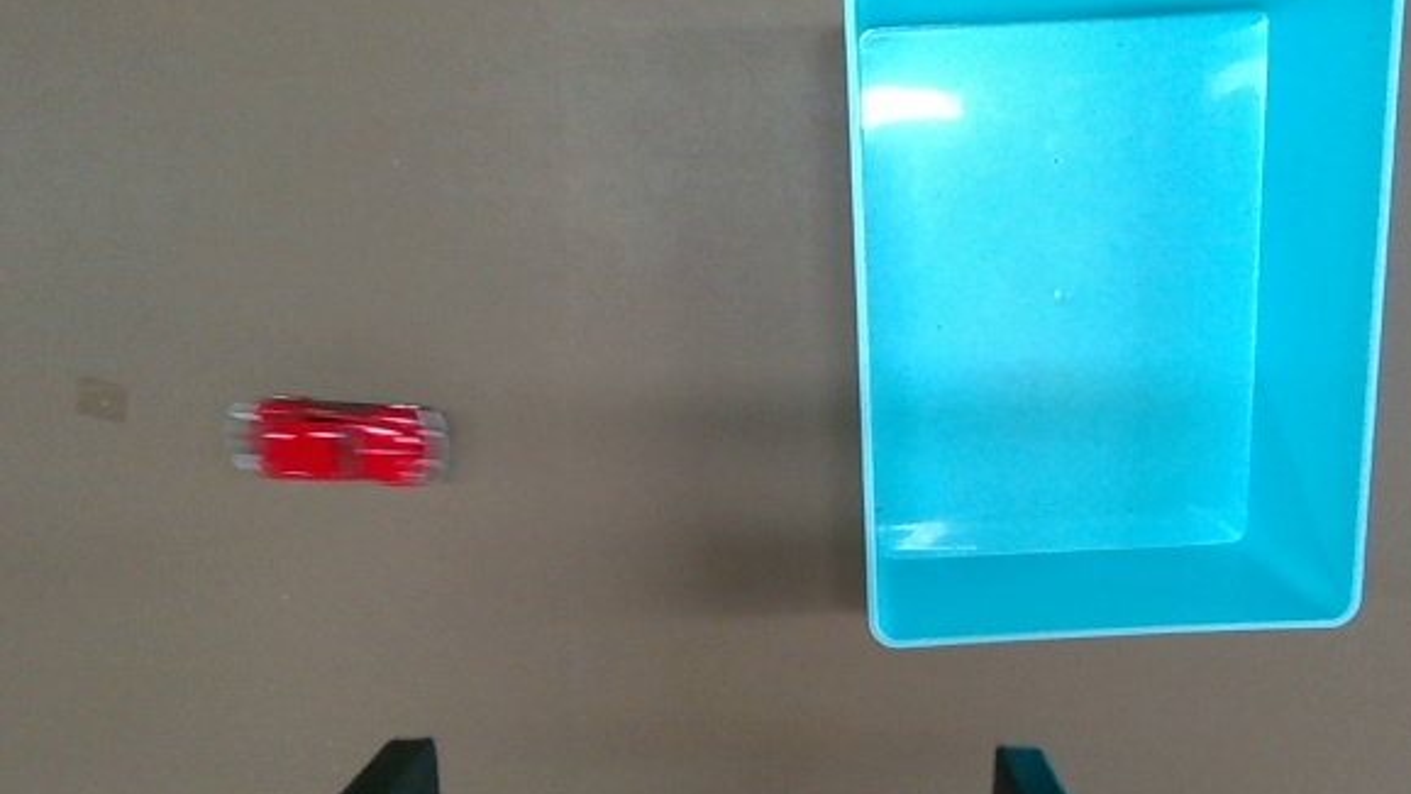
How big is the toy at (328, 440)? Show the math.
True span ~ 12.9 cm
Edges: (234, 435), (448, 448)
Span in the image = sqrt((448 - 234)**2 + (448 - 435)**2) = 214 px
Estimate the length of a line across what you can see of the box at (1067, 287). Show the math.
True span ~ 25.5 cm
Edges: (857, 296), (1384, 274)
Span in the image = sqrt((1384 - 857)**2 + (296 - 274)**2) = 527 px
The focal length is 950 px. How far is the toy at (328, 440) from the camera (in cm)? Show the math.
Distance = focal length * true span / span in the image = 950 * 12.9 / 214 = 57.3 cm
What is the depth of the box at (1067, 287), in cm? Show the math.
Distance = focal length * true span / span in the image = 950 * 25.5 / 527 = 46.0 cm
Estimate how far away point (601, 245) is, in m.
0.53
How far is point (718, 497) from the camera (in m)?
0.55
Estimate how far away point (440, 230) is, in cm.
52.7
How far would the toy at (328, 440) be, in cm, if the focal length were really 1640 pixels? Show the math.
Distance = focal length * true span / span in the image = 1640 * 12.9 / 214 = 98.9 cm
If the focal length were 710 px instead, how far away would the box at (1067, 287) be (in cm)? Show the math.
Distance = focal length * true span / span in the image = 710 * 25.5 / 527 = 34.4 cm
